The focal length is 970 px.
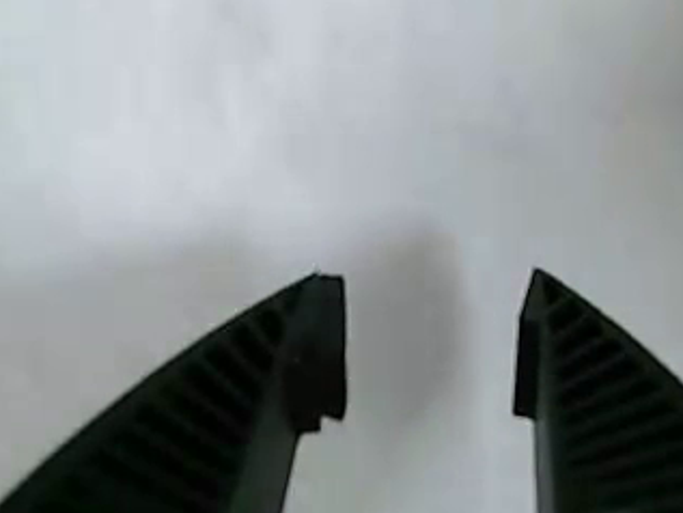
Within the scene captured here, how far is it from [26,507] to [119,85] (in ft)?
0.271

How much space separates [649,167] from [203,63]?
7.5 centimetres

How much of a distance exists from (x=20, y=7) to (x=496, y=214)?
0.278 ft

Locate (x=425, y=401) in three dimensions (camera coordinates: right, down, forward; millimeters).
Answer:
(13, 22, 152)

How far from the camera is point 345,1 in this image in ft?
0.518

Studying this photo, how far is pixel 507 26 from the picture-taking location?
6.18 inches

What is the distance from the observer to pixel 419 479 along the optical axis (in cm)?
15.1

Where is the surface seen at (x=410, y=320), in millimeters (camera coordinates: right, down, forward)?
(11, 10, 154)

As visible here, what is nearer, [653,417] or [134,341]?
[653,417]

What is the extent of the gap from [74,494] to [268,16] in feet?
0.292

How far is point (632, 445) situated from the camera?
0.320 feet

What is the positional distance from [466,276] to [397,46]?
3.9 centimetres

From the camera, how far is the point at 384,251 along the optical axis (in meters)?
0.155

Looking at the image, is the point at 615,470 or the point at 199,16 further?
the point at 199,16

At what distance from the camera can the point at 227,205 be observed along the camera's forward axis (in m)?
0.156

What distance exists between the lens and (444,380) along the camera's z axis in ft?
0.501

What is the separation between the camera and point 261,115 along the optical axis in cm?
15.7

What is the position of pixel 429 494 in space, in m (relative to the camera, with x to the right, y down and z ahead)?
(0.014, 0.036, 0.151)

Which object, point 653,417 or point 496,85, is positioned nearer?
point 653,417

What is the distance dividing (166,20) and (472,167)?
5.6 centimetres

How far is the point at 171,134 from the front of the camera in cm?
15.7
